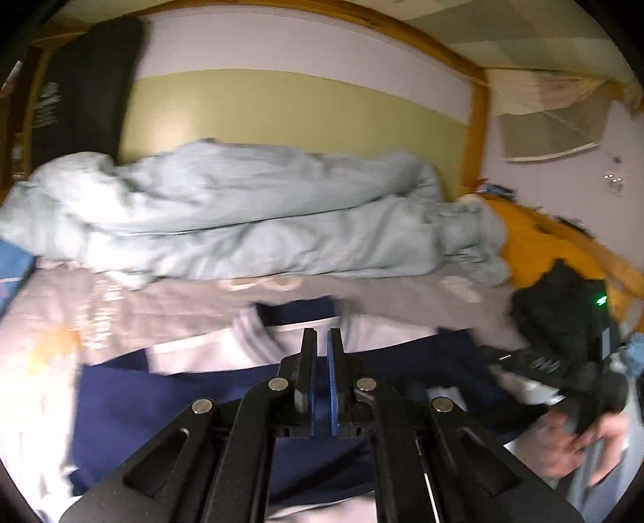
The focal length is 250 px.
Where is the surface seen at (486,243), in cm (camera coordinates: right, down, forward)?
(54.1, -8.9, 67.9)

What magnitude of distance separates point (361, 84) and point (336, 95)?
0.12 m

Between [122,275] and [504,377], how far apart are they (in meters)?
0.71

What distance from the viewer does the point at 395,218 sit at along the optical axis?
578 mm

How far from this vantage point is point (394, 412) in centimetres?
6.1

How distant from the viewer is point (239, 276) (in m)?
0.47

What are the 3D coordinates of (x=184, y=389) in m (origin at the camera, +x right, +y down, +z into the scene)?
(-0.151, 0.130, 0.220)

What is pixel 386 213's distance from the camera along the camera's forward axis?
0.58 m

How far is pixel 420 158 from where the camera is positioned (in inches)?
31.22

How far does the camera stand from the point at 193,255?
428mm

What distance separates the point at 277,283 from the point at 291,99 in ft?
2.14

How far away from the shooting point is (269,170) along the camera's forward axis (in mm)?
494

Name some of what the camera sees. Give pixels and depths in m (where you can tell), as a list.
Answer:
- grey bedsheet (402, 289): 0.523 m
- crumpled pale blue duvet (241, 225): 0.469 m
- navy jacket (169, 418)

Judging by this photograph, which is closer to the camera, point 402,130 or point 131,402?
point 131,402

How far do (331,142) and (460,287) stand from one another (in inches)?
25.46

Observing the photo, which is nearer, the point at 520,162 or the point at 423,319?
the point at 423,319

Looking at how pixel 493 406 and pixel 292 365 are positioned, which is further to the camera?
pixel 493 406

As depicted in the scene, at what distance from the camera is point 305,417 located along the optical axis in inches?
2.67
